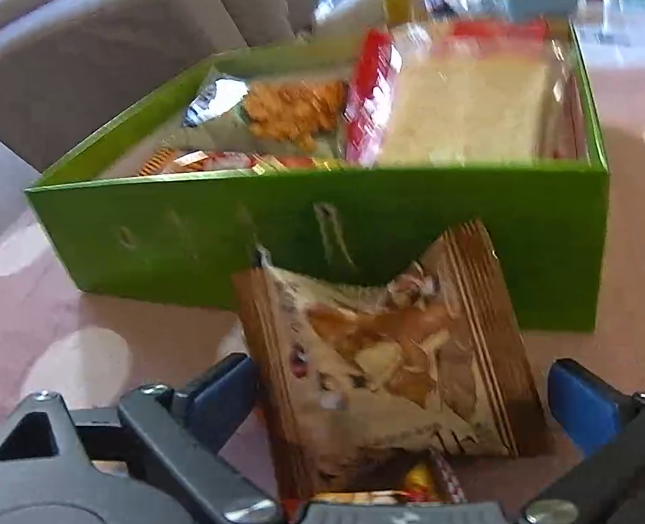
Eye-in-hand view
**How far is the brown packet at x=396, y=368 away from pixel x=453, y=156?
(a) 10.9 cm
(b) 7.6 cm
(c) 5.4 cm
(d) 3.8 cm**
a

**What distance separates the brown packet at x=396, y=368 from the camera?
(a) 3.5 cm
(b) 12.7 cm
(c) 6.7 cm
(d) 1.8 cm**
b

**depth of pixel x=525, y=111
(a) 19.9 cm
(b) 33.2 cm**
a

